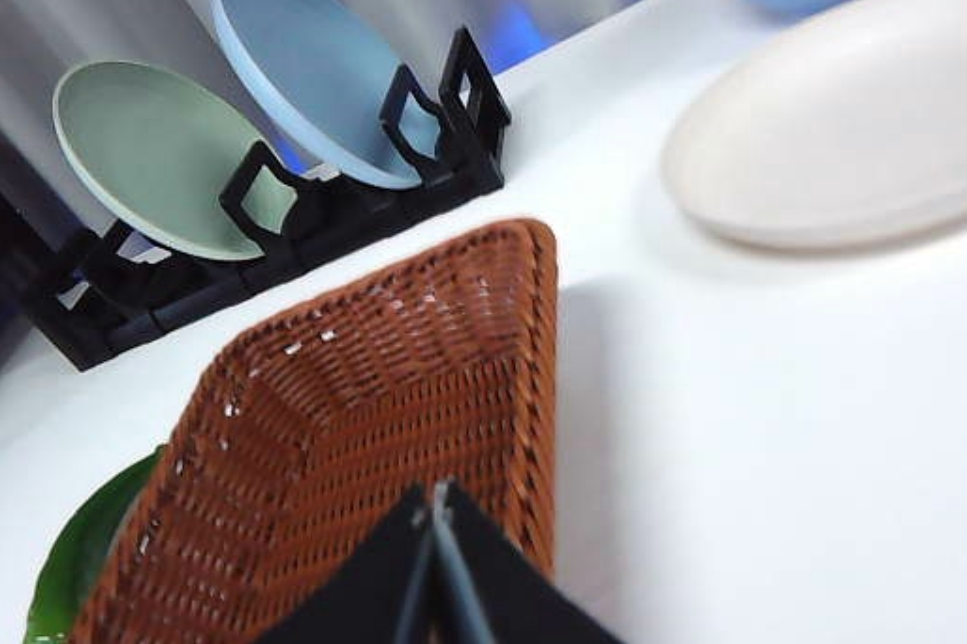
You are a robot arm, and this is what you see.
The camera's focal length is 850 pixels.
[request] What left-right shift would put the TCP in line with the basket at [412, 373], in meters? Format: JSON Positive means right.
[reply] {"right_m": -0.011}
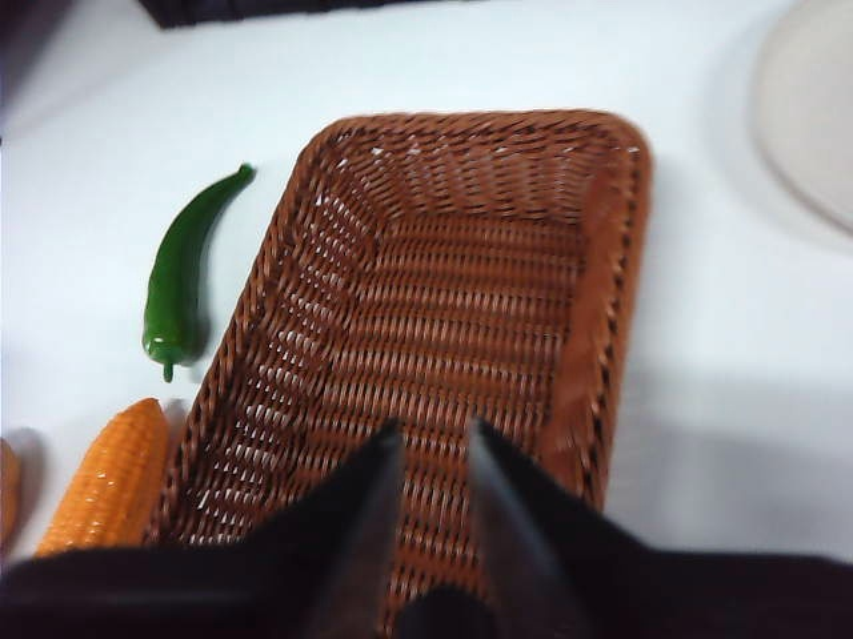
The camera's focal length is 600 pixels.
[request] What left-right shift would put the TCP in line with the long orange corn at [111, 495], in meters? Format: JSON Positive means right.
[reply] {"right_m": -0.162}
